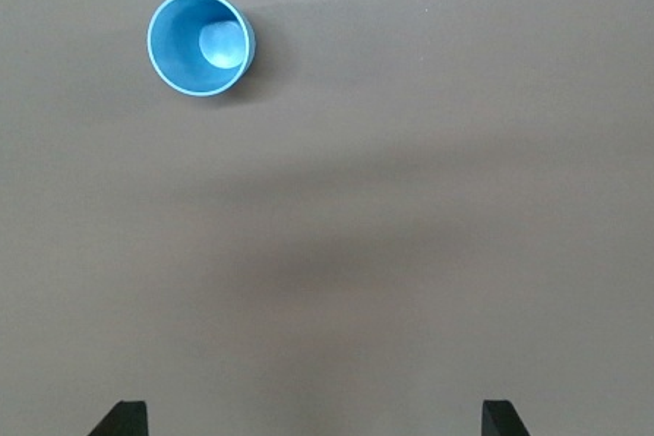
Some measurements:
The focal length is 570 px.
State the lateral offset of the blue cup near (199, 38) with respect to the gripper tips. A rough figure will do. 0.13 m left
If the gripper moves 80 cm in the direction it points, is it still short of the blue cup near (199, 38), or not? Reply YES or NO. NO
